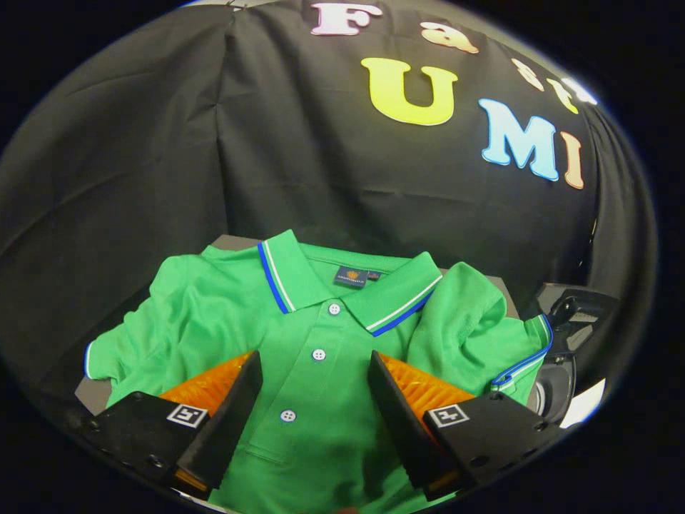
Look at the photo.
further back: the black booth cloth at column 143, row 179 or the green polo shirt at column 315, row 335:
the black booth cloth
